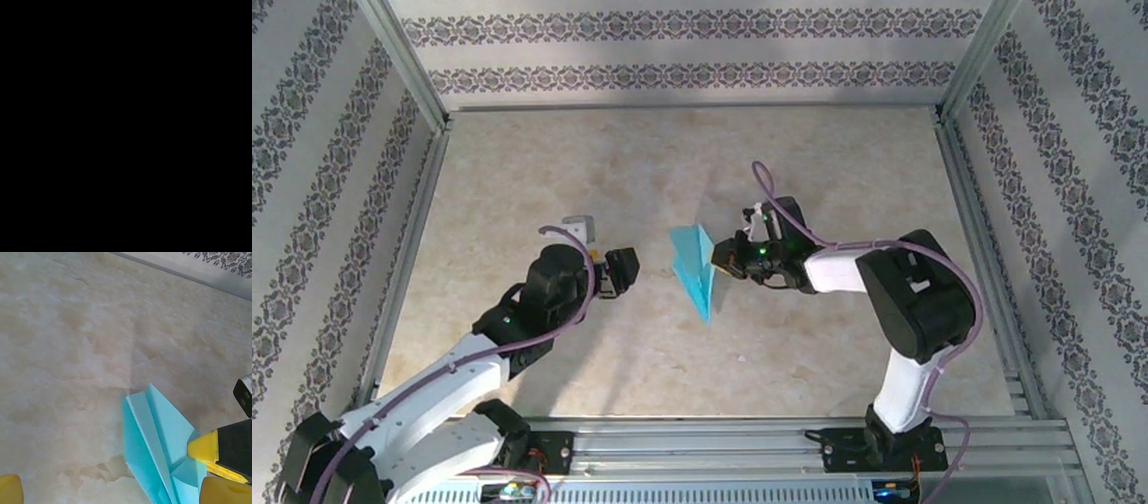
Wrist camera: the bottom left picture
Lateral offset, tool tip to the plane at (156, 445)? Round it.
Centering the tool tip on the plane at (156, 445) calls for a sideways translation of 5 centimeters to the right.

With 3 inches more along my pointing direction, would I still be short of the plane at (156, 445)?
yes

